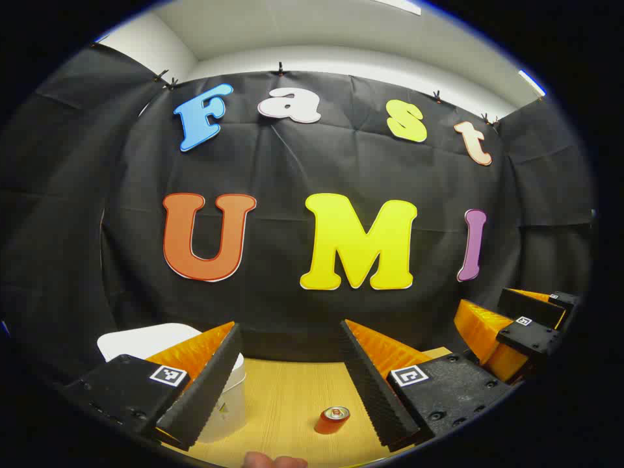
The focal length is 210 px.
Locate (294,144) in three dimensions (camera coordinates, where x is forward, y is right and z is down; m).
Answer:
(0.589, -0.051, -0.315)

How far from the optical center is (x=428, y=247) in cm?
58.2

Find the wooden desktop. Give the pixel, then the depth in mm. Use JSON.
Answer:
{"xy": [291, 396], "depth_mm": 394}

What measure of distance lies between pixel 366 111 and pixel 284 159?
0.393 meters

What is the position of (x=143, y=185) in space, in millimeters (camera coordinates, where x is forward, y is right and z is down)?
(509, -553, -191)

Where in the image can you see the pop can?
(333,419)

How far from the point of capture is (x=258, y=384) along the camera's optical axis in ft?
1.408

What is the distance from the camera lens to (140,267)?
1.615ft

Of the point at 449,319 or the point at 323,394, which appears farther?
the point at 449,319

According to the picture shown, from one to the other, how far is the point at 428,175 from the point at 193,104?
3.010ft

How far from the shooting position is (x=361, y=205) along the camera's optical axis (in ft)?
1.934

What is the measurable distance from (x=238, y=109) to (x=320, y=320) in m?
0.837

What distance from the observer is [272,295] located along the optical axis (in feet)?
1.800

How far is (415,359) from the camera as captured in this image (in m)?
0.075

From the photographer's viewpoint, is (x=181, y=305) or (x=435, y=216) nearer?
(x=181, y=305)

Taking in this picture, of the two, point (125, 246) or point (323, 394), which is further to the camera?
point (125, 246)

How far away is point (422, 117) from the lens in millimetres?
644

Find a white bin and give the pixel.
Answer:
(225,403)

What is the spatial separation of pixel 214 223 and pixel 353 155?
1.572 feet

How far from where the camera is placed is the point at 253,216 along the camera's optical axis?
1.839 ft
